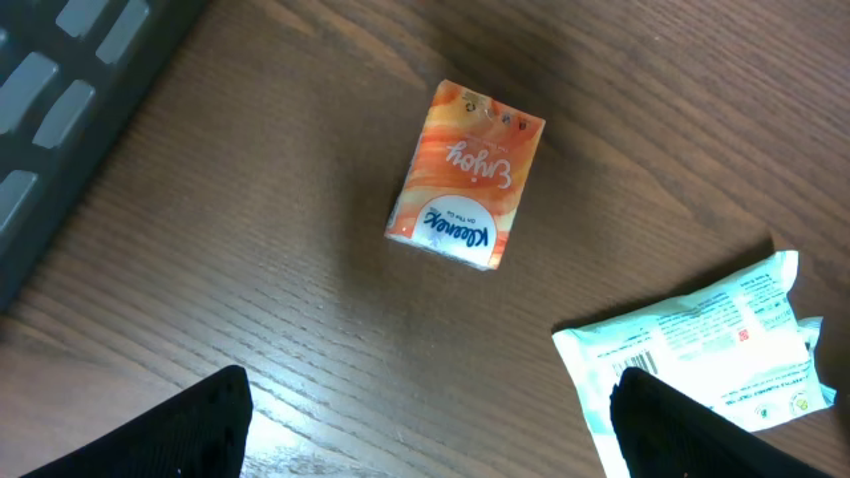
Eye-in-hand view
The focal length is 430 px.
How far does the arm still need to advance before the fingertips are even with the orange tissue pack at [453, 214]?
roughly 10.5 centimetres
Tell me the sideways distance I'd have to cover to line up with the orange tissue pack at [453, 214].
right: 1.2 centimetres
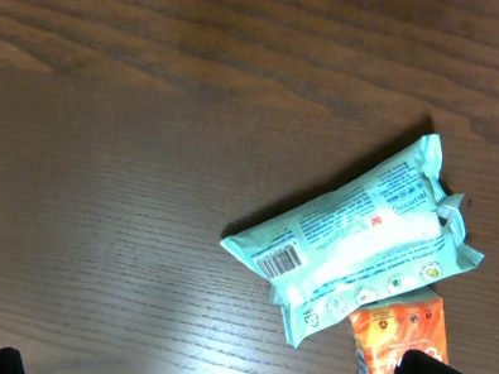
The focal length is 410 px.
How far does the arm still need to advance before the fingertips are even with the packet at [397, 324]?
roughly 11.6 centimetres
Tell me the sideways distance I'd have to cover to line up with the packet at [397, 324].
right: 11.1 centimetres
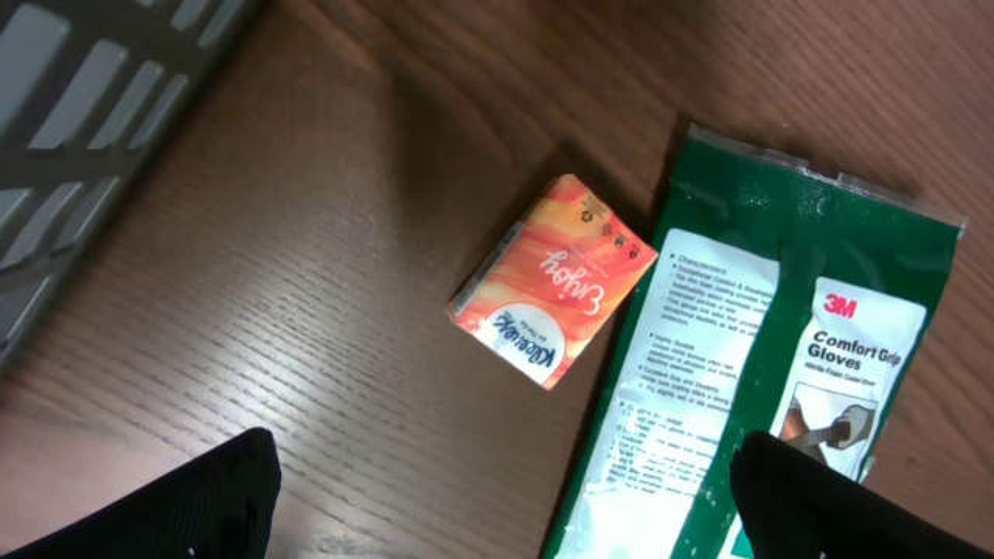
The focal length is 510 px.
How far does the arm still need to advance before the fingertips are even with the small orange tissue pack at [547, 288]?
roughly 10.9 centimetres
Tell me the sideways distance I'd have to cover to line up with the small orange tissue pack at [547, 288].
right: 1.9 centimetres
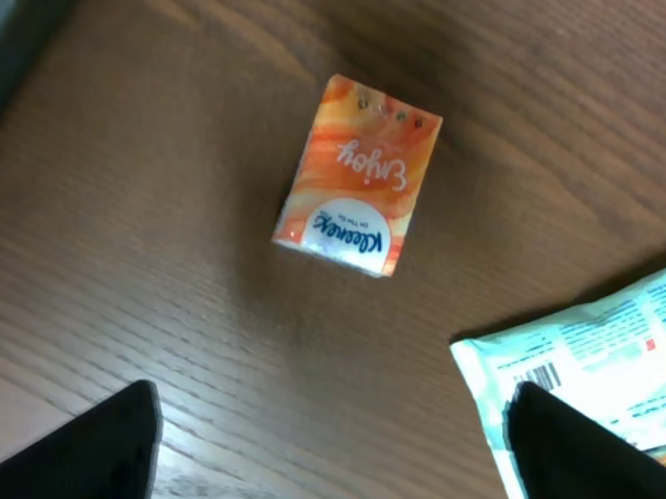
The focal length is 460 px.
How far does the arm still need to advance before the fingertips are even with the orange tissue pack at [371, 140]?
roughly 12.2 centimetres
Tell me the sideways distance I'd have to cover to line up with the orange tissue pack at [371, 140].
right: 1.9 centimetres
